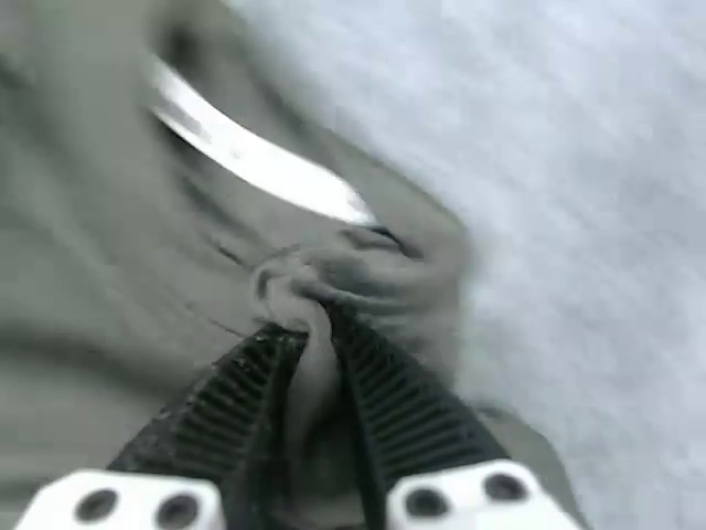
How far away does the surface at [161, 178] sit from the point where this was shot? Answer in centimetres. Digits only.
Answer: 12.3
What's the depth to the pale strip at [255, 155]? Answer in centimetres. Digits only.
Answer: 12.3
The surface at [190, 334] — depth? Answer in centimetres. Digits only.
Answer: 13.0
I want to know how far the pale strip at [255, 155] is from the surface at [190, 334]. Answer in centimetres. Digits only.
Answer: 4.9
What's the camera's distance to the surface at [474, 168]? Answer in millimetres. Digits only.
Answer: 127
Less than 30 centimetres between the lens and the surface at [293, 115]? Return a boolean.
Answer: True
